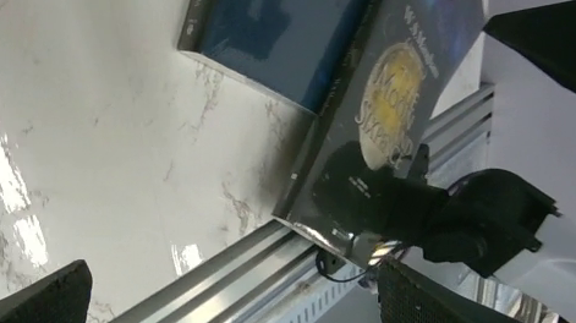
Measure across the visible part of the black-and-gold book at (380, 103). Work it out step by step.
Actual size ≈ 21.9 cm
Edge pixels: (318, 242), (422, 10)
Size in the image = sqrt((422 - 318)^2 + (242 - 10)^2) = 254 px
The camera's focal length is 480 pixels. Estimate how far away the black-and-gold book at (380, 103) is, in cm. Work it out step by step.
Distance = focal length * actual size / size in the image = 480 * 21.9 / 254 = 41.4 cm
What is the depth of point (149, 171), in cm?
30.0
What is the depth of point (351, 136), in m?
0.376
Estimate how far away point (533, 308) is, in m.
1.165
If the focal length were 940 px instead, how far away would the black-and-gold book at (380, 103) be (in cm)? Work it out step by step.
Distance = focal length * actual size / size in the image = 940 * 21.9 / 254 = 81.0 cm
